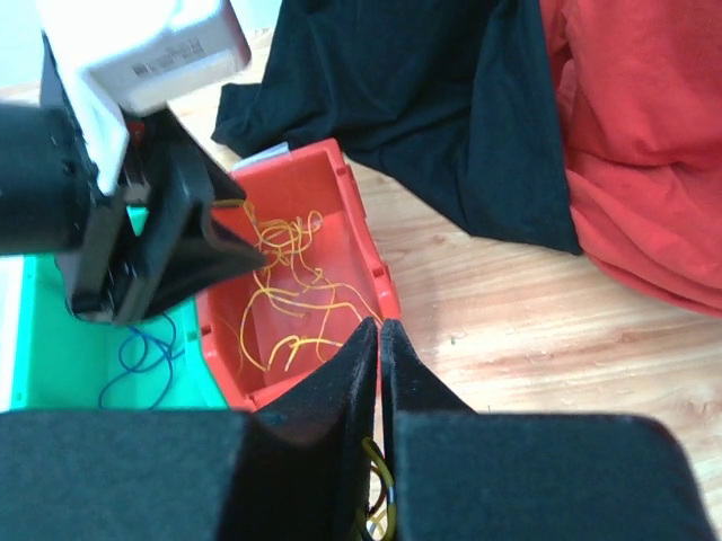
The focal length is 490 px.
Taking depth into account, what's the distance between the spot at pixel (29,495) and the spot at pixel (309,210)? In centimeters, please. Tell me briefly.
=> Roughly 38.6 cm.
Taking depth into account, what's the distance between the spot at pixel (623,177) and the spot at pixel (496,246)? In centimeters, please. Tell me briefly.
=> Roughly 11.2 cm.
Taking depth into account, what's the distance between the spot at pixel (380,162) and the spot at pixel (29,325)? In centimeters, please. Tell me briefly.
=> Roughly 28.8 cm.
Of the spot at pixel (623,177) and the spot at pixel (380,162), which one is farther from the camera? Answer in a sentence.
=> The more distant is the spot at pixel (380,162).
From where the camera sits, does the spot at pixel (129,347) lie nearer than the spot at pixel (29,495)? Answer yes or no.
=> No.
